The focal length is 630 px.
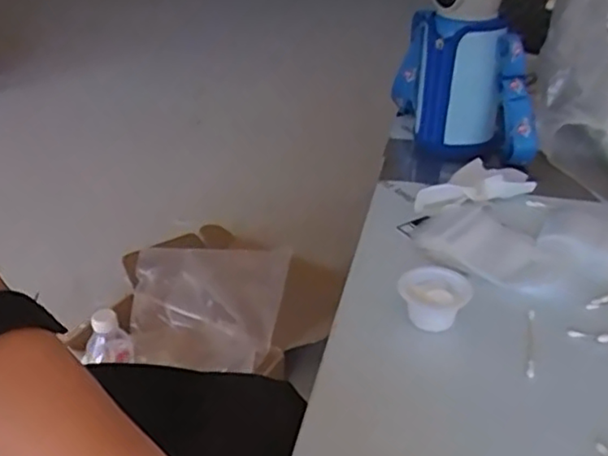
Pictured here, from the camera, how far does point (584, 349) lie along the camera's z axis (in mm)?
447

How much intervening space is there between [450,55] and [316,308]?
825 millimetres

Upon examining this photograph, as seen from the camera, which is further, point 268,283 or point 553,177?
point 268,283

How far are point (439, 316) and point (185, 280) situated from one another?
0.722m

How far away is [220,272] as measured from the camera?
1084 mm

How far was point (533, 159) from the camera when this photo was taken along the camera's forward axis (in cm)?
67.0

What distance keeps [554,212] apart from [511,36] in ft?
0.651

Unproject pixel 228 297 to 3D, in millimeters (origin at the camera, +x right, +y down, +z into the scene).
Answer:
(-126, 117, 1055)

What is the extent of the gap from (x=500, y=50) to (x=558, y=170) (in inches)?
5.89

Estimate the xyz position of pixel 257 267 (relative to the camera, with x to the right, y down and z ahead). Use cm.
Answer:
(-8.2, 6.9, 110.5)

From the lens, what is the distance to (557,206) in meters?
0.623

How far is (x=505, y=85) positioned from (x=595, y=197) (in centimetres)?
15.9

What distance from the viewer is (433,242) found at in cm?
54.0

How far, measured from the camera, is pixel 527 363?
17.13 inches

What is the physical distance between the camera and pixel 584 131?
67.7 centimetres

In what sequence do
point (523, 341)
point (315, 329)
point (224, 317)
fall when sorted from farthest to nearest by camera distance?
1. point (315, 329)
2. point (224, 317)
3. point (523, 341)

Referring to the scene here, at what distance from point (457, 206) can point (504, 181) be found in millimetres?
86

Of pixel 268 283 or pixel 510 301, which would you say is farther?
pixel 268 283

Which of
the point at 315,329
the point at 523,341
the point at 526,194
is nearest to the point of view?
the point at 523,341

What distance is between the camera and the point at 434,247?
535 millimetres

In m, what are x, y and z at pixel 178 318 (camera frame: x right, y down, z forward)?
(-0.218, 0.156, 1.094)

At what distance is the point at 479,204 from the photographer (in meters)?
0.586

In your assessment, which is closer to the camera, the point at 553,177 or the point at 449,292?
the point at 449,292
